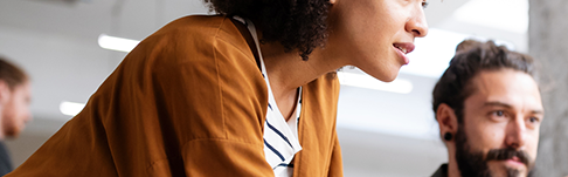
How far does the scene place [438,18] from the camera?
6.41 m

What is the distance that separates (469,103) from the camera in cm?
201

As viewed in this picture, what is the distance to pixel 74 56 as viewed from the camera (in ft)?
25.5

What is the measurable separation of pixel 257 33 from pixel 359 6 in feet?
0.61

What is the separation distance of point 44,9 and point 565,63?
19.1 feet

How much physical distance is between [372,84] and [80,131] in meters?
6.72

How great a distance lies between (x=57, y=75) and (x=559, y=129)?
637 centimetres

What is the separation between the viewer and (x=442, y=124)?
2.10 meters

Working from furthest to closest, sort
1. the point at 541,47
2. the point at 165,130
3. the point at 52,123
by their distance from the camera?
the point at 52,123 → the point at 541,47 → the point at 165,130

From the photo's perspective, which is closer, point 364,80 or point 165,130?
point 165,130

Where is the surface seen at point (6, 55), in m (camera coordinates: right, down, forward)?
(-2.74, -0.33, 7.51)

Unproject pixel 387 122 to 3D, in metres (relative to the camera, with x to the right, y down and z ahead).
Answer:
(1.29, 0.42, 8.99)

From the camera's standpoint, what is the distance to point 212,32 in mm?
1118

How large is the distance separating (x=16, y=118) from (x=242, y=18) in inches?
93.8

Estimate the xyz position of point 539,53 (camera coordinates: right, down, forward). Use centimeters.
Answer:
(82, -11, 229)

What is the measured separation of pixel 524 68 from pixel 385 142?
740 centimetres

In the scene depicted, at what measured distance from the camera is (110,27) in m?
7.24

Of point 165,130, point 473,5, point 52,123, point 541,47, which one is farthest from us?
point 52,123

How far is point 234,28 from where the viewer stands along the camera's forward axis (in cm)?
119

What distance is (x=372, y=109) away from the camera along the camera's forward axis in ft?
29.3

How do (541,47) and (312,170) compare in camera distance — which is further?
(541,47)

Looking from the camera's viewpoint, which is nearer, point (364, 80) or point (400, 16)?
point (400, 16)

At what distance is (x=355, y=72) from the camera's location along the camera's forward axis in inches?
269
